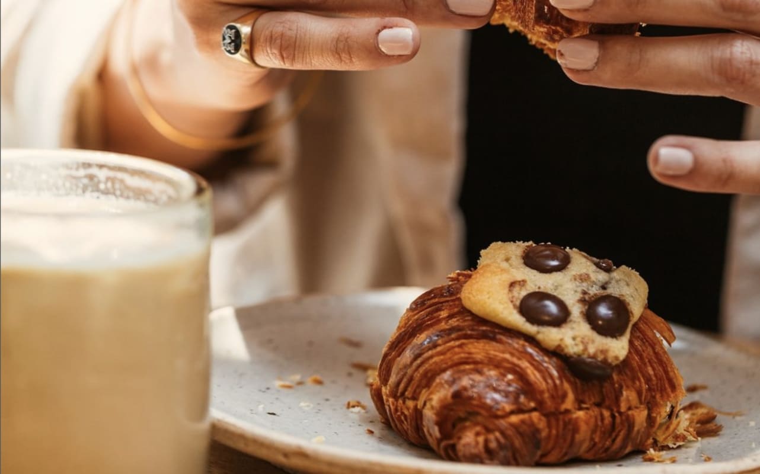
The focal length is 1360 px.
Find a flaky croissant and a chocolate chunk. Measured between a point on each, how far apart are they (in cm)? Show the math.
Flaky croissant: at (523, 390), depth ≈ 39.2 cm
Chocolate chunk: at (543, 309), depth ≈ 40.1 cm
Offset across the image ≈ 2.4 cm
Depth offset = 40.1 - 39.2 = 0.9 cm
Distance = √(offset across the image² + depth offset²) = √(2.4² + 0.9²) = 2.6 cm
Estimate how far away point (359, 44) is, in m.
0.44
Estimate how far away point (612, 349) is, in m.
0.40
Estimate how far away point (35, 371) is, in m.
0.33
